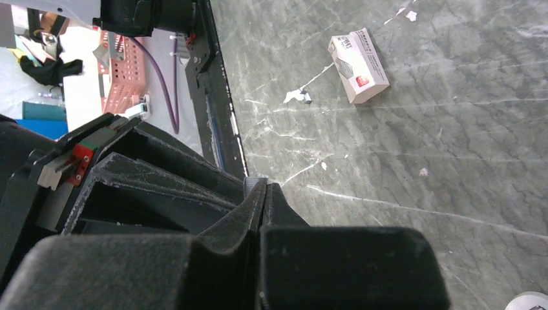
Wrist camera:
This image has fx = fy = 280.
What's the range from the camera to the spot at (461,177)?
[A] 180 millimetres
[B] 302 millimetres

[A]

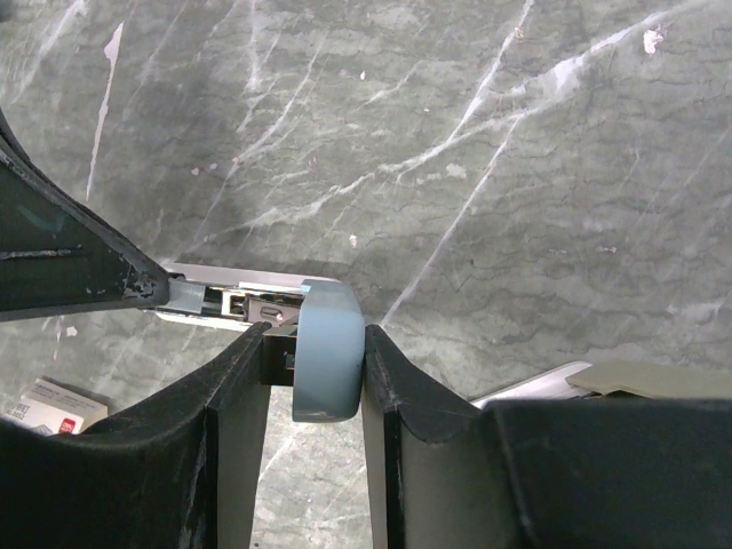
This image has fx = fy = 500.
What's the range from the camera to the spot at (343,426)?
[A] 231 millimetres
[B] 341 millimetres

[A]

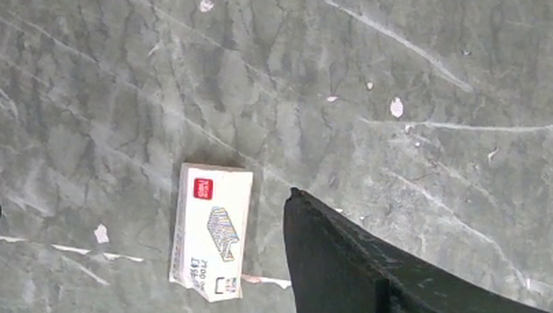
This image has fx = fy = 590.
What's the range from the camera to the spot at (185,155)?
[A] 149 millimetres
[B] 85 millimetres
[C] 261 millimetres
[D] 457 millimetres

[C]

